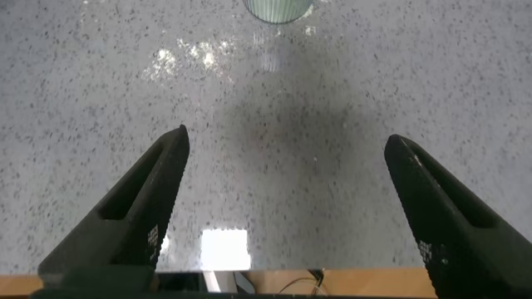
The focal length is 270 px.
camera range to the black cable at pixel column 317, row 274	24.6 cm
